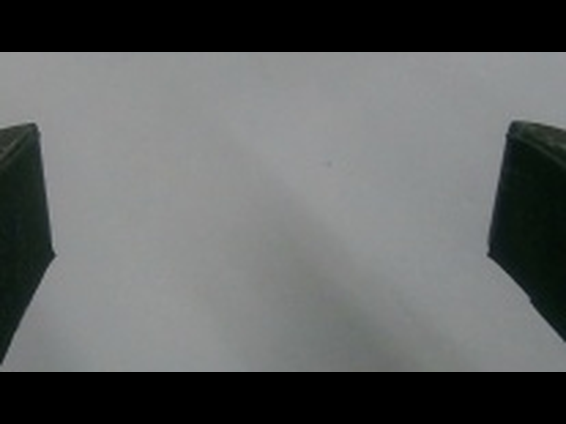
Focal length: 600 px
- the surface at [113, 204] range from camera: 0.18 meters
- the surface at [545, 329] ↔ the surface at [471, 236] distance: 0.03 meters
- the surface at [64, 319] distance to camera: 0.16 meters
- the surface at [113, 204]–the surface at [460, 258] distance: 0.10 meters
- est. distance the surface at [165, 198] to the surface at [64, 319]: 0.04 meters
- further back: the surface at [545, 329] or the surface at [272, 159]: The surface at [272, 159]
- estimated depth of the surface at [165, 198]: 0.18 meters
